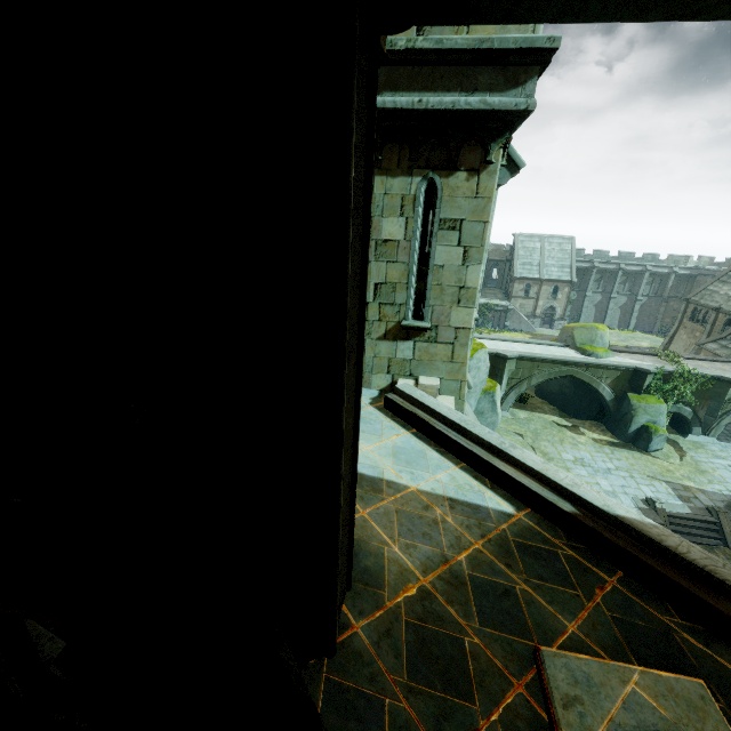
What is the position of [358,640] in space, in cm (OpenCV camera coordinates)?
(-6, 204, 272)

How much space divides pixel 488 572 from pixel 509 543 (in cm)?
47

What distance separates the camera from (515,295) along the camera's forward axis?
183 feet

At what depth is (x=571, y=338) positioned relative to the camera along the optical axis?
1134 inches

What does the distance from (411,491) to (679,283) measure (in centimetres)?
7114

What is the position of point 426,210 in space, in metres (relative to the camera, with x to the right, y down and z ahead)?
(2.92, -7.40, 17.47)

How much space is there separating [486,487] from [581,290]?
211 feet

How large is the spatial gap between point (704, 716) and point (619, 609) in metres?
0.76

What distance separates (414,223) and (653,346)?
58.9m

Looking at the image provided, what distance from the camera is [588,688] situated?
95.0 inches

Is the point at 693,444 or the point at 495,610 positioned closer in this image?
the point at 495,610

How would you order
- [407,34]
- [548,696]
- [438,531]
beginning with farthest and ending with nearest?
[407,34] > [438,531] > [548,696]

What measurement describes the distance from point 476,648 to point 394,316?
180 inches

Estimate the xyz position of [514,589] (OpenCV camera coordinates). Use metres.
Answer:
(1.29, 1.94, 3.16)

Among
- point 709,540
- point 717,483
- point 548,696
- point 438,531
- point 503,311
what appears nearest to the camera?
point 548,696

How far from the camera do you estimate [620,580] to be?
130 inches

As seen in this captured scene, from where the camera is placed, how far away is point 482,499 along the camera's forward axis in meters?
4.16

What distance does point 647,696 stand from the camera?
7.84 ft

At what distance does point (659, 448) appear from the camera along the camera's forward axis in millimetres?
24547

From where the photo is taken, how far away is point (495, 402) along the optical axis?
1723 centimetres

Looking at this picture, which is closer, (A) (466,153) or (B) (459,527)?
(B) (459,527)

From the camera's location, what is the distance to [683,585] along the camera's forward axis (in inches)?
118

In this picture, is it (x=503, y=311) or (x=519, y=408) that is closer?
(x=519, y=408)
